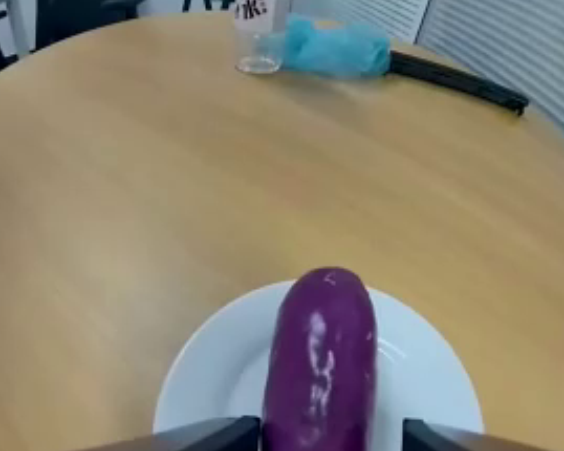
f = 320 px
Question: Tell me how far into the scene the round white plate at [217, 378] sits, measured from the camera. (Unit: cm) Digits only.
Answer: 14.6

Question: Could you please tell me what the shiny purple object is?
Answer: The shiny purple object looks like an eggplant.

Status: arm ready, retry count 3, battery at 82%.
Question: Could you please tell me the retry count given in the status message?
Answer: The retry count is 3.

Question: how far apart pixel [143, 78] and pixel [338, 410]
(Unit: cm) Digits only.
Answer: 43.0

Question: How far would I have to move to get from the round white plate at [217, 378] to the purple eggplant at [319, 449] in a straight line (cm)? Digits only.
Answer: 6.9

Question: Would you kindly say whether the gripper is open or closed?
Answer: The gripper is open, with its fingers apart.

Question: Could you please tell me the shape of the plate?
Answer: It is round.

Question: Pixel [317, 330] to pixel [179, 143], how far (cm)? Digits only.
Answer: 23.2

